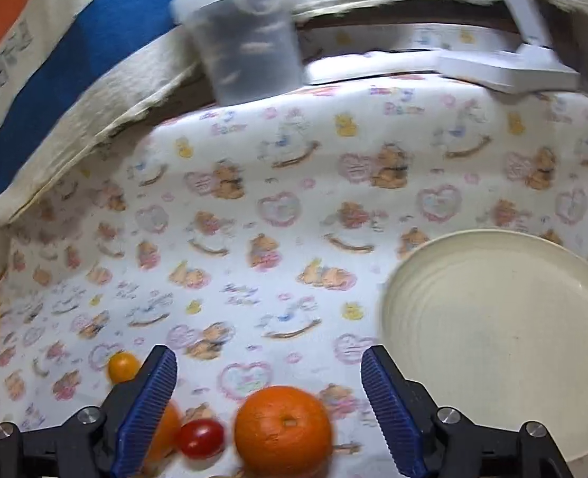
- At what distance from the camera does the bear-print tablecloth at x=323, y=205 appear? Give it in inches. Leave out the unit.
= 10.4
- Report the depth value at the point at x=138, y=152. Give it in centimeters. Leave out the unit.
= 26.4
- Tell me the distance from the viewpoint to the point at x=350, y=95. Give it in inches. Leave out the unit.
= 8.4
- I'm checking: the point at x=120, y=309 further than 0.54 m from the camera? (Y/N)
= N
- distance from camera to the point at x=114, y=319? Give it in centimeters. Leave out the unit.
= 26.6
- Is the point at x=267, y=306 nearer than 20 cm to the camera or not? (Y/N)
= N
